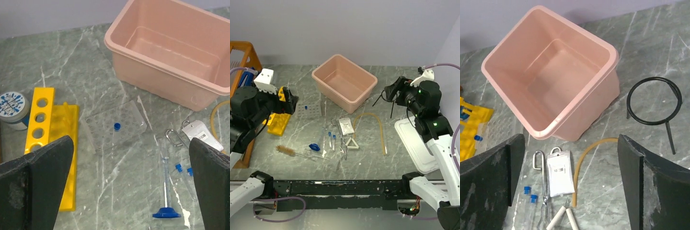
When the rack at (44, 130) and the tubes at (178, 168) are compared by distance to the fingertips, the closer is the rack.
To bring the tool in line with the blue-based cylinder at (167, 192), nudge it right.
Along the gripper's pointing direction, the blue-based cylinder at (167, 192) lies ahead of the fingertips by 8 centimetres.
